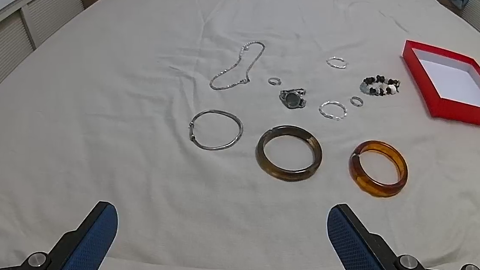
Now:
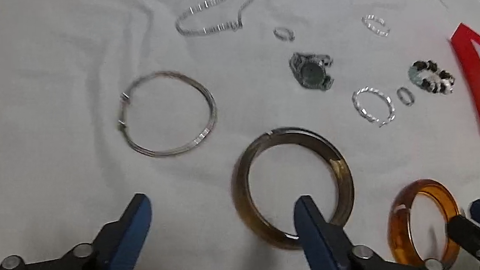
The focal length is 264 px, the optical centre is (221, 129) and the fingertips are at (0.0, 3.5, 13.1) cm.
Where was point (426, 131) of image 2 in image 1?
[373, 118]
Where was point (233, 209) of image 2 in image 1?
[259, 166]
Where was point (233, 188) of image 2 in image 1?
[257, 157]
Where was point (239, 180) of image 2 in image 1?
[259, 152]
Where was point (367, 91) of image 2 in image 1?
[328, 103]
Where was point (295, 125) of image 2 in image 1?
[286, 124]
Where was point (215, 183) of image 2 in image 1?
[248, 156]
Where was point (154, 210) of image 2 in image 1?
[219, 173]
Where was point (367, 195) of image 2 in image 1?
[334, 156]
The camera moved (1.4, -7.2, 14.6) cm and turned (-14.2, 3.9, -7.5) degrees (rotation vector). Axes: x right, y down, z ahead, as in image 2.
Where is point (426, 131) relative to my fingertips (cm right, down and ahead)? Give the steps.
In image 1: (373, 118)
Lens distortion: too large to triangulate
Estimated depth ≈ 18.3 cm
Right of the camera ≈ 18.3 cm
Down from the camera ≈ 0.1 cm
Offset = (right, down, depth) - fingertips = (18.3, 0.1, 18.3) - (0.0, 3.5, 13.1) = (18.3, -3.4, 5.2) cm
Between the fingers? no
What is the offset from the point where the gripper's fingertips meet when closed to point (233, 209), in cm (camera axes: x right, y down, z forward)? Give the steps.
In image 1: (259, 166)
Lens distortion: small
Corrected for the turn = (259, 166) rotated by (14.2, -3.9, 7.5) degrees = (240, 104)
Parallax in y = 104 - 209 = -105 px
Pixels from centre = 104 - 129 = -25 px
Depth = (focal length * move down - pixels from centre * move ahead) / parallax = (264 * (-7.2) - (-25) * 14.6) / (-105) = (-1900.8 - (-365)) / (-105) = -1535.8 / (-105) = 14.6 cm
Right of the camera = (x - centre x) * depth / focal length = (233 - 221) * 14.6 / 264 = 0.7 cm
Down from the camera = (y - centre y) * depth / focal length = (209 - 129) * 14.6 / 264 = 4.4 cm
Offset = (right, down, depth) - fingertips = (0.7, 4.4, 14.6) - (0.0, 3.5, 13.1) = (0.7, 0.9, 1.5) cm
Between the fingers? maybe
